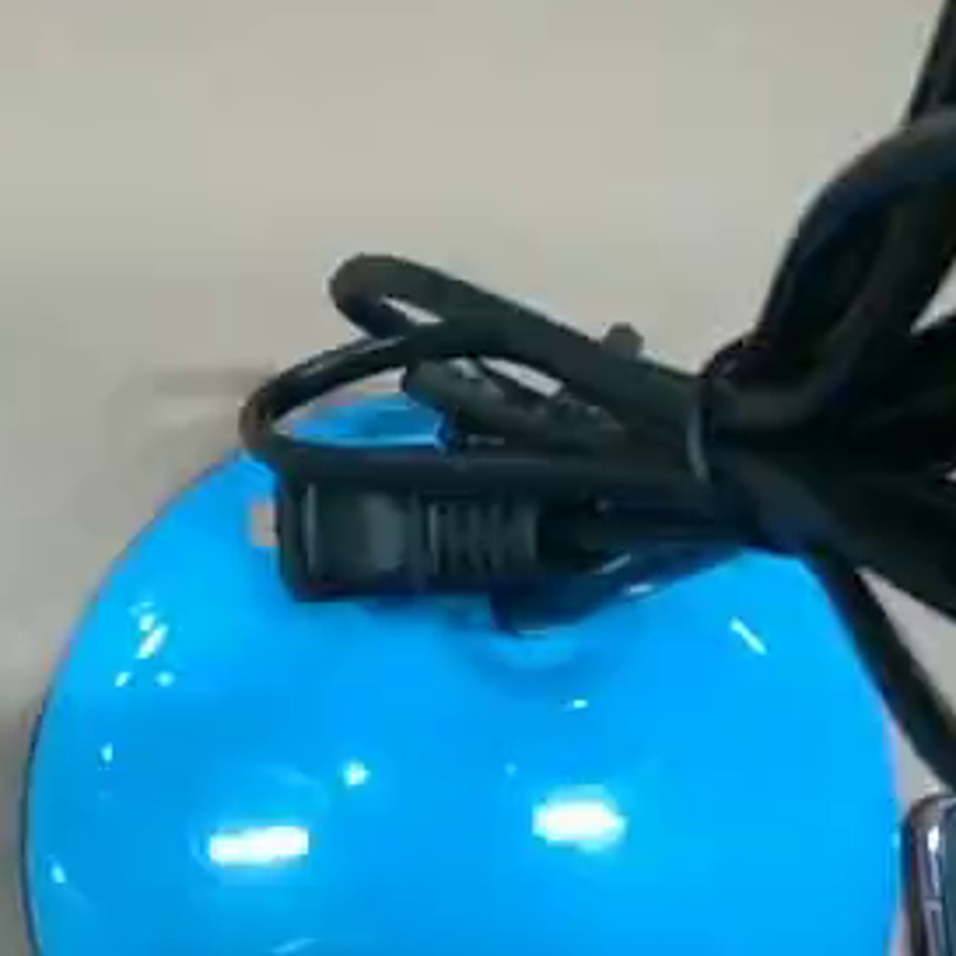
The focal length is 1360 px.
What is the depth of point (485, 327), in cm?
14.4
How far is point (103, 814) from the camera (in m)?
0.196
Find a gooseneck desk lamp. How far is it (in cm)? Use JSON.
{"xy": [485, 684], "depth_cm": 20.5}
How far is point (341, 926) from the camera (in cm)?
20.2
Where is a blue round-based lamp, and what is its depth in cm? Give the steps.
Location: (618, 821)
Edges: (29, 770), (889, 934)
Size in the image = √((889 - 29)² + (934 - 770)²) = 875 px
Real size ≈ 13.9 cm
Depth = focal length × real size / size in the image = 1360 × 13.9 / 875 = 21.6 cm
